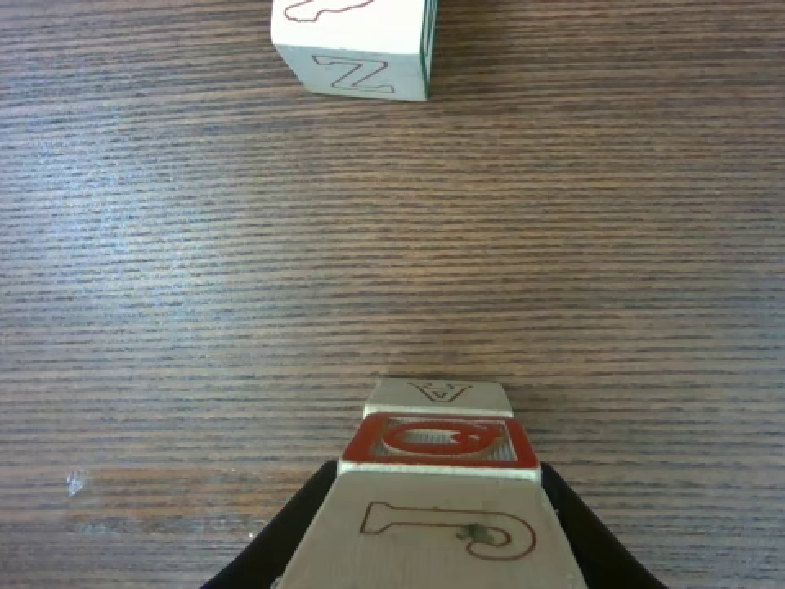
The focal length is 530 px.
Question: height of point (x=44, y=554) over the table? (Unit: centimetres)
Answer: It's 0.0 cm up.

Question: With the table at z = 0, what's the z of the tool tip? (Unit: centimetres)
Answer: I'd estimate 4.2 cm.

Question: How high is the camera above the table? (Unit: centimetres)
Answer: The camera is at 13.6 cm.

